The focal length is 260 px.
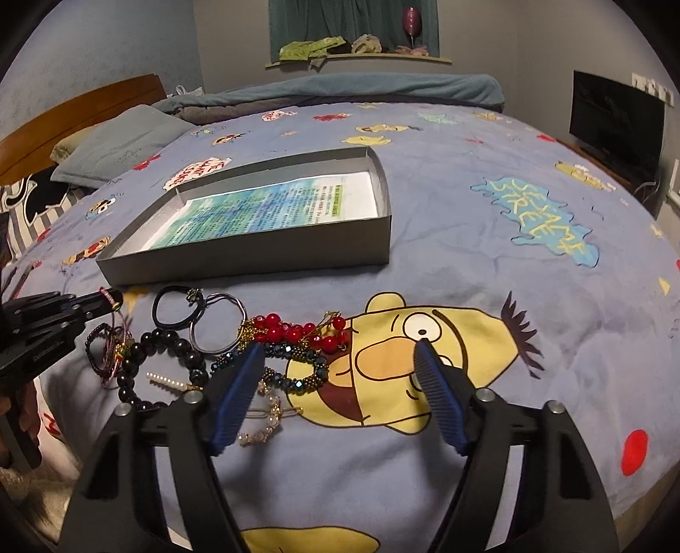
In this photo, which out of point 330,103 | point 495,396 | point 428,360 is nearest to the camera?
point 495,396

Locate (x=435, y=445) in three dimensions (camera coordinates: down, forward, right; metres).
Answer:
(0.081, 0.102, 0.049)

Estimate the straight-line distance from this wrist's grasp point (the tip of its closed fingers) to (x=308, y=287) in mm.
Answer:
58

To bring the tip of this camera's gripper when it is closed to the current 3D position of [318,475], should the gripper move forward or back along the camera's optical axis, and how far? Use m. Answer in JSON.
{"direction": "back", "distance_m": 0.028}

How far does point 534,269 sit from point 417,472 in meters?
0.171

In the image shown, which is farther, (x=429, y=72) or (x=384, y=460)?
(x=429, y=72)

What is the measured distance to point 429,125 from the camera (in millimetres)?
552

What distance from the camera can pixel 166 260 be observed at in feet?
0.587

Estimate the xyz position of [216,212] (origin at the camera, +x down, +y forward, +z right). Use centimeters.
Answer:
(-8.2, 29.3, -14.9)

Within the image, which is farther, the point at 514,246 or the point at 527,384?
the point at 514,246

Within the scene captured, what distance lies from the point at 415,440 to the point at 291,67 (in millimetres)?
2555

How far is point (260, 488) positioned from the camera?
0.098 meters

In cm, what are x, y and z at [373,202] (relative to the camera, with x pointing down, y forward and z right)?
(-7.5, 24.8, 3.6)

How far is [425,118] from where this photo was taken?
24.65 inches

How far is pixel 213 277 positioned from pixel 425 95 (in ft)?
3.937

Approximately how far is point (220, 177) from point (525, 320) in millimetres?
382

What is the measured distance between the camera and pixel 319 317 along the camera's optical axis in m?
0.161

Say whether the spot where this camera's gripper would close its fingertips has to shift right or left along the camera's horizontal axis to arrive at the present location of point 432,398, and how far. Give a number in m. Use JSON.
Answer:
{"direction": "right", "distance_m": 0.036}

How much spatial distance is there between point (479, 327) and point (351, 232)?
0.098 meters

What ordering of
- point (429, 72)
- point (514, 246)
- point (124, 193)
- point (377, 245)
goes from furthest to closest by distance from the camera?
1. point (429, 72)
2. point (124, 193)
3. point (514, 246)
4. point (377, 245)

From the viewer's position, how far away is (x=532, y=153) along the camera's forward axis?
0.394m

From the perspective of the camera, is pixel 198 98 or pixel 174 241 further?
pixel 198 98

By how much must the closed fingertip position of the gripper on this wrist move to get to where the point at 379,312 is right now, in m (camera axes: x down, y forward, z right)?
(-0.017, 0.028, 0.025)

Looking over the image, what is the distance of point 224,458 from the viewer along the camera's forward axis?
0.111 m

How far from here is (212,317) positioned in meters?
0.173

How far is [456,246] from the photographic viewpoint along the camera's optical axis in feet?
0.603

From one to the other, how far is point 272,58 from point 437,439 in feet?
8.538
